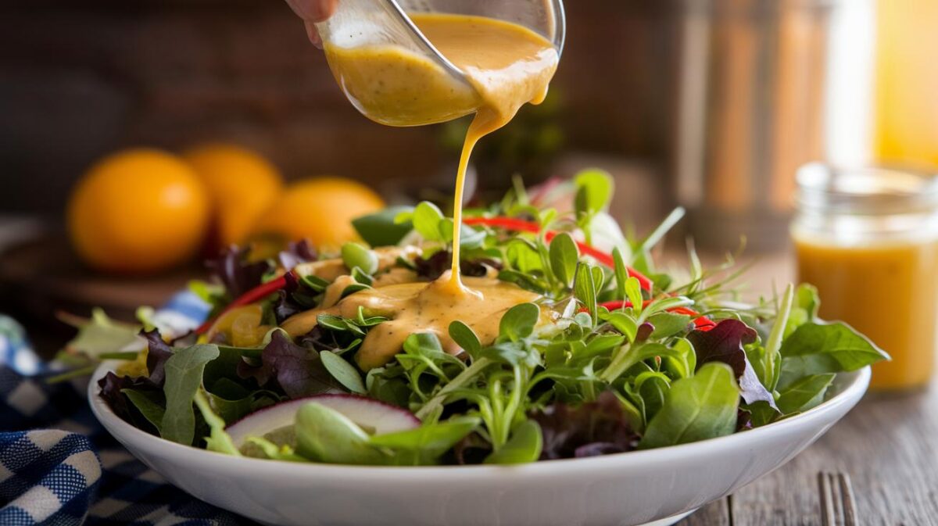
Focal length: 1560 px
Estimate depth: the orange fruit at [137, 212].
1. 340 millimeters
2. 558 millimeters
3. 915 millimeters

3

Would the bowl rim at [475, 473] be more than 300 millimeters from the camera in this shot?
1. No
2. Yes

2

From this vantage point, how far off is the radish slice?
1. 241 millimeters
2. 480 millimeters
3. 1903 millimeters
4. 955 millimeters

2

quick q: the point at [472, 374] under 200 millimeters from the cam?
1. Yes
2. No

2

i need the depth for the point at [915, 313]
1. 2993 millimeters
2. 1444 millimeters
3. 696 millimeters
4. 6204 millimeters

3

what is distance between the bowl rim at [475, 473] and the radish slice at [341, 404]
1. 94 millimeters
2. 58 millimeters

2

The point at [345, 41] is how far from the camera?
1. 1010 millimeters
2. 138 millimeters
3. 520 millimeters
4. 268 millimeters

3

